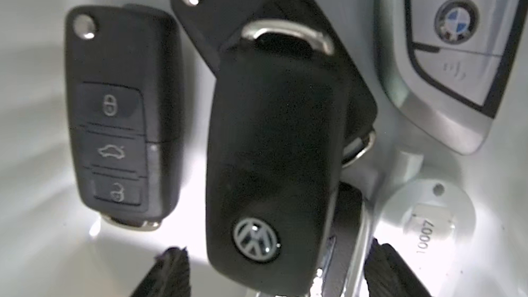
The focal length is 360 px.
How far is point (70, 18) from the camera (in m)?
0.11
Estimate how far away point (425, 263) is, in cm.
12.0
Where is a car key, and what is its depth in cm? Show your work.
Location: (124, 59)
Edges: (68, 119), (183, 115)
Span in pixels = sqrt((183 - 68)^2 + (119 - 115)^2) = 115 px
Physical span ≈ 3.7 cm
Depth = focal length * physical span / span in pixels = 360 * 3.7 / 115 = 11.6 cm
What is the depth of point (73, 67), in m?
0.11
